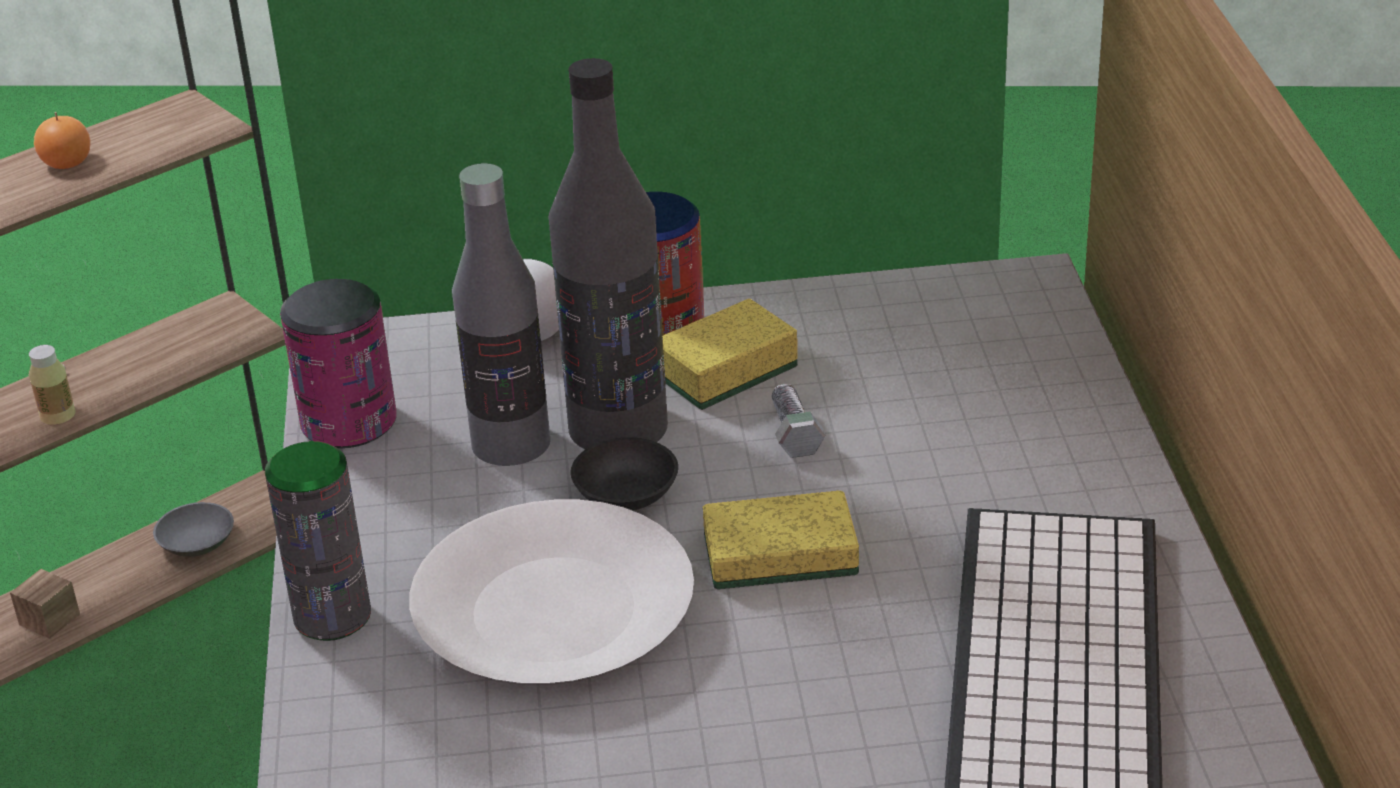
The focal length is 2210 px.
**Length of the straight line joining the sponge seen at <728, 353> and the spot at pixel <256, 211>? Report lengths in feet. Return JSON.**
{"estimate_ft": 7.2}

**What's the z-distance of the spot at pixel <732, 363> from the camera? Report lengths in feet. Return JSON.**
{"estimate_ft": 5.5}

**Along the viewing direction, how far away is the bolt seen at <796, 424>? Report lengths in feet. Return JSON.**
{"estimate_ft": 5.3}

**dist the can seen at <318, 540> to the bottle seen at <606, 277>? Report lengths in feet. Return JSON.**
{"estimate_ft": 0.9}

